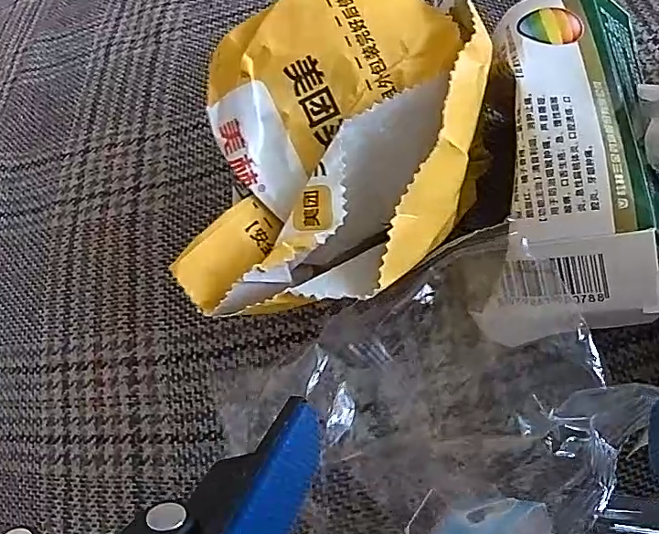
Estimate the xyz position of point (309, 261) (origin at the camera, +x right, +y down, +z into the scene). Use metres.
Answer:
(-0.005, -0.001, 0.146)

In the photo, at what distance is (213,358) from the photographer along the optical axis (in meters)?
0.191

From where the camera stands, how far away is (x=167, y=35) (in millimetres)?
279

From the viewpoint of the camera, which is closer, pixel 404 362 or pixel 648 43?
pixel 404 362

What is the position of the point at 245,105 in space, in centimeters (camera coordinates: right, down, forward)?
(-2.4, -4.2, 14.5)

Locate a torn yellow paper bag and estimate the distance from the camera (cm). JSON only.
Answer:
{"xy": [341, 127], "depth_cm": 14.0}

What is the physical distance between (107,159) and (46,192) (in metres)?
0.037

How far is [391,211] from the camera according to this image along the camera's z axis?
141mm

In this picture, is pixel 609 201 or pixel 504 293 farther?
pixel 504 293

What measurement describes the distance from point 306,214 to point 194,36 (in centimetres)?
17.9

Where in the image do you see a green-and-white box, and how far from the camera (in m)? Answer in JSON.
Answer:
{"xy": [579, 164], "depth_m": 0.135}

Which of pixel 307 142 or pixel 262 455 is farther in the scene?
pixel 307 142

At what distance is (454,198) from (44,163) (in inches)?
8.54

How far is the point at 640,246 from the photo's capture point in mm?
127

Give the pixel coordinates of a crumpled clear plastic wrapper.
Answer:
(487, 455)

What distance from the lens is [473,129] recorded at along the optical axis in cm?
13.9

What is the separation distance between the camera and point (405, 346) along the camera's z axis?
0.572 ft

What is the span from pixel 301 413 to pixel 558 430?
75 millimetres

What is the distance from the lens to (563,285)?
143 mm

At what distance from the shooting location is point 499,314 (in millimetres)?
162
